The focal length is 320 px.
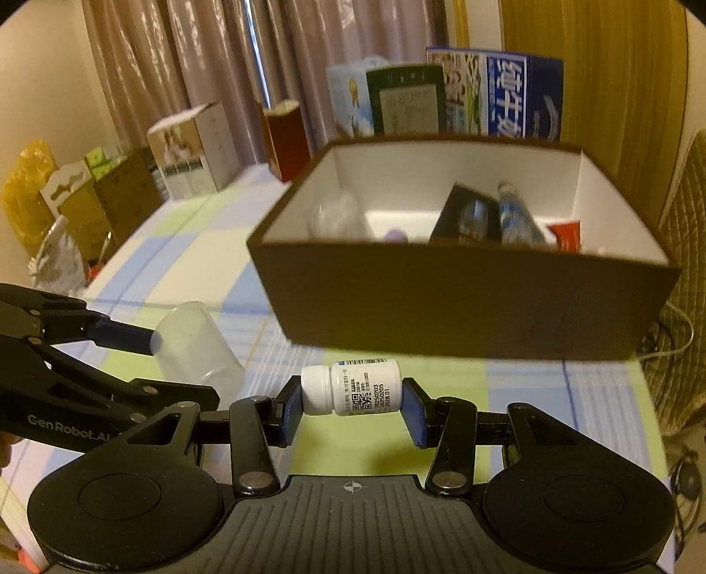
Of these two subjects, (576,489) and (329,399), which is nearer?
(576,489)

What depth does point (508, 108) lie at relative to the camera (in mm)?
405

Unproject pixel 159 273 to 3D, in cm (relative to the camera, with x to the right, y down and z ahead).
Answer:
(-30.3, -5.1, 45.7)

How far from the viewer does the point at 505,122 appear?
0.426m

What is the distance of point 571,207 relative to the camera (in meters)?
0.373

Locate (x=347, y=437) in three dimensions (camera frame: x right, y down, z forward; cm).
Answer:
(-0.3, 10.1, 24.2)

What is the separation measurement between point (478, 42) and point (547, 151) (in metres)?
0.517

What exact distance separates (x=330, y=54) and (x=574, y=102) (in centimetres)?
107.0

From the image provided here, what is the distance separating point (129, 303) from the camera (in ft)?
1.363

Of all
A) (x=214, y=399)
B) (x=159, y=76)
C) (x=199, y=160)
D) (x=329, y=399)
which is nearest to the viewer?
(x=329, y=399)

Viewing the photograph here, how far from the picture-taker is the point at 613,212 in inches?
10.17

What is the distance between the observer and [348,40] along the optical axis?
3.381 ft

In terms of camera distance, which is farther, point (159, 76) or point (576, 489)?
point (159, 76)

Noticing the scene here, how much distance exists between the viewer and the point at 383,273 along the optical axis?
0.227 m

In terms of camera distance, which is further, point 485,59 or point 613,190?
point 485,59

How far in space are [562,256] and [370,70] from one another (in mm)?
377

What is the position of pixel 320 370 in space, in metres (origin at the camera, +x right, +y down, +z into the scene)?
(-0.013, 0.027, 0.136)

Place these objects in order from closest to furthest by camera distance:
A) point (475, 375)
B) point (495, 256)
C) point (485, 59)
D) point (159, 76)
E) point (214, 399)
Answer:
point (214, 399)
point (495, 256)
point (475, 375)
point (485, 59)
point (159, 76)

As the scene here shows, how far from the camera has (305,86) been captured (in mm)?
1225

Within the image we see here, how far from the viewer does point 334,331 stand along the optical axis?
288 millimetres

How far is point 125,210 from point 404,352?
130.8 centimetres

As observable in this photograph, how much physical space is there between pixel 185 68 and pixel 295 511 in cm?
178.6

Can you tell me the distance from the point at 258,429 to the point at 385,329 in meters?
0.199
